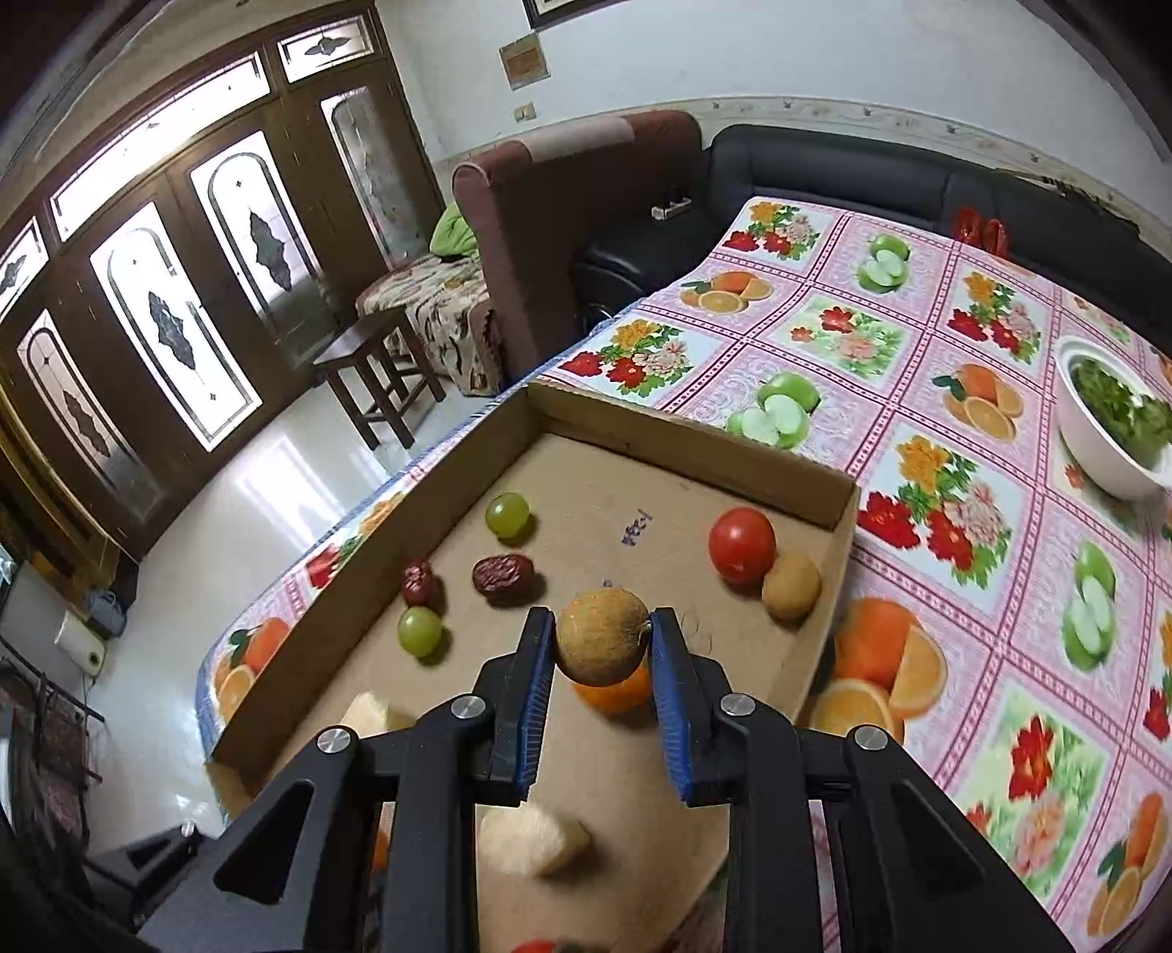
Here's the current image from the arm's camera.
### Jaw opening for the brown fruit at <498, 577> in cm?
~2.2 cm

### How long does the brown fruit at <498, 577> measure from end to end in cm?
~3.0 cm

### i need the depth for the box
(in cm)
~25.1 cm

### Quick one: depth of the small round yellow-brown fruit at <604, 630> in cm?
~11.1 cm

### Give me the depth of the red tomato at <742, 544>. (in cm)
~18.5 cm

### camera to the brown fruit at <498, 577> distance pls
(in cm)
~20.6 cm

